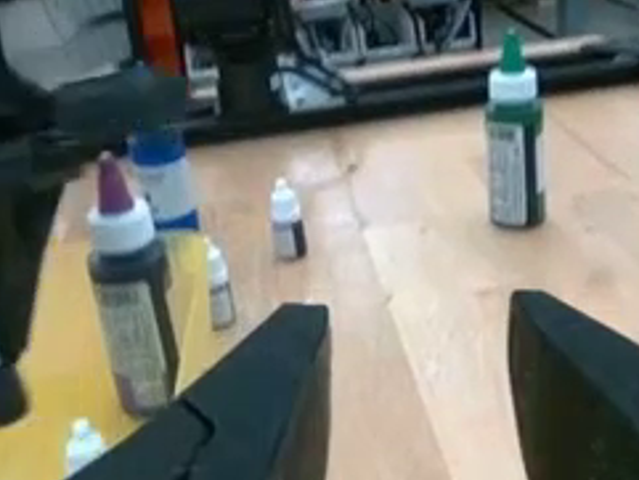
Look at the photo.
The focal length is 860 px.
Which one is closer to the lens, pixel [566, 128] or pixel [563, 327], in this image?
Pixel [563, 327].
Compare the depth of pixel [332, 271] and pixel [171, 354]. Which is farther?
Pixel [332, 271].
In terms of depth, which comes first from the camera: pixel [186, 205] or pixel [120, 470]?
Pixel [120, 470].
